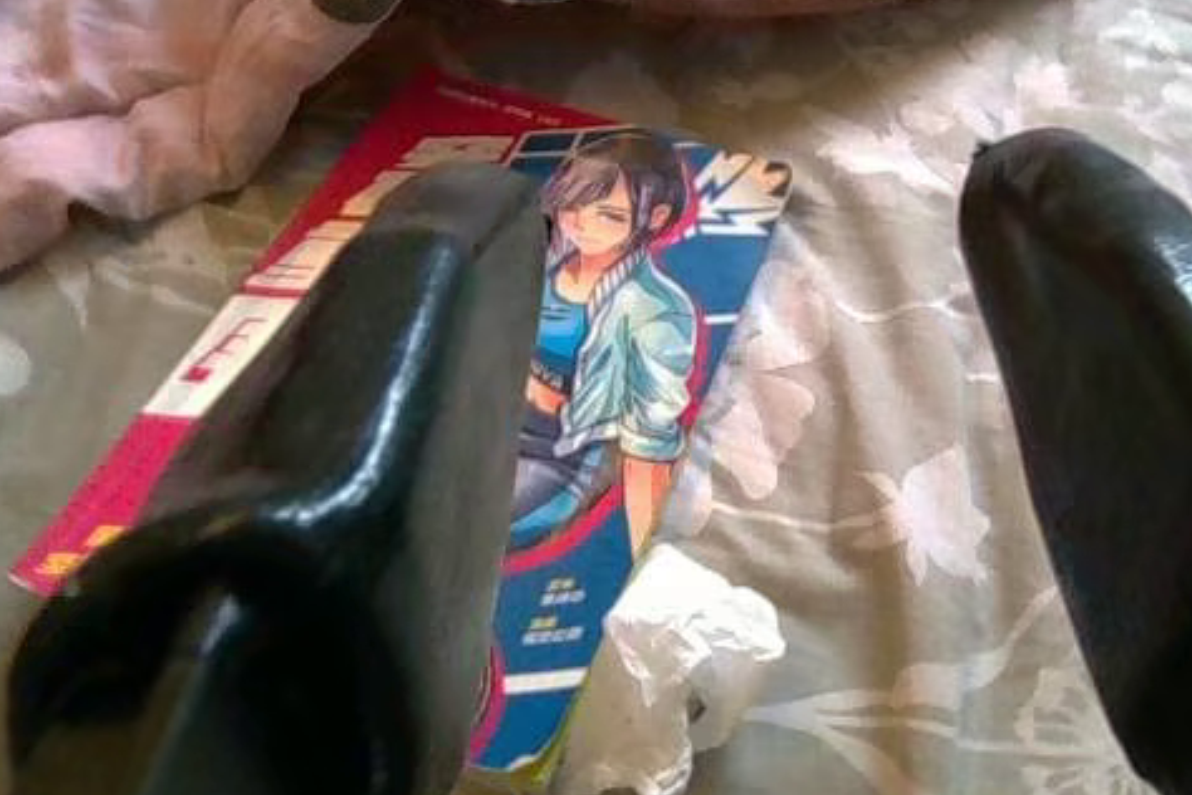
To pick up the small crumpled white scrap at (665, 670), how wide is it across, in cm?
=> 3.4
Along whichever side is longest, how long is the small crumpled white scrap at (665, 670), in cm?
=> 5.4
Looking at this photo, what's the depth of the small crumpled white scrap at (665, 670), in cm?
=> 21.8
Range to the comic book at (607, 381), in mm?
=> 291
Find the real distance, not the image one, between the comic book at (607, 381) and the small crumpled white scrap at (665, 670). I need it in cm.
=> 9.5
